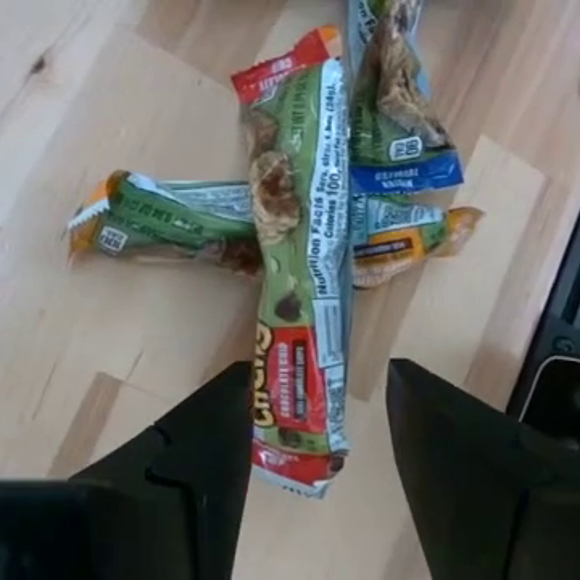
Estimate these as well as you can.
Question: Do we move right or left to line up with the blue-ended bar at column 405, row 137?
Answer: right

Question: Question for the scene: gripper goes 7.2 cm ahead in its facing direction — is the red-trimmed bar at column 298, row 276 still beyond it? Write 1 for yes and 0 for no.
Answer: 0

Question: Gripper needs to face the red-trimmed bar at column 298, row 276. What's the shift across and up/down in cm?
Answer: 0.5 to the left / 1.3 up

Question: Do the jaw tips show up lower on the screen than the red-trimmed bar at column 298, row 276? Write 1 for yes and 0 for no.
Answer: 1

